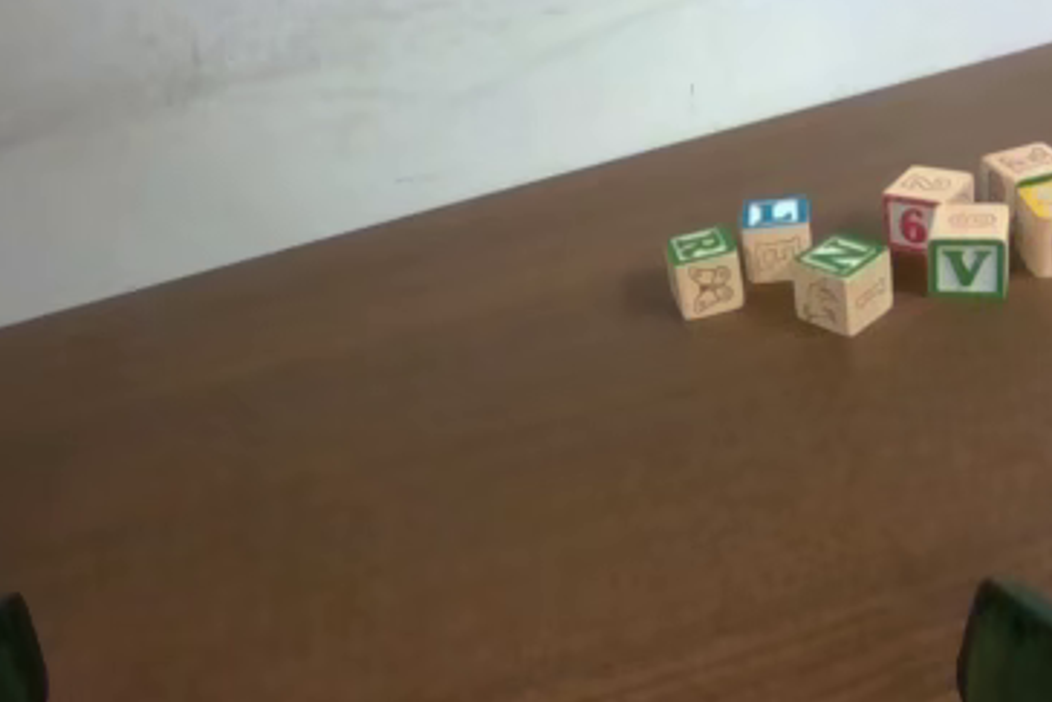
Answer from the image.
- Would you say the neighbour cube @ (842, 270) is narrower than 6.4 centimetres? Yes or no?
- yes
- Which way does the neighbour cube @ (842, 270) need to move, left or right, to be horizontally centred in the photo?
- left
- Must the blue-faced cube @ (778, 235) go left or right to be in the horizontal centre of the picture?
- left
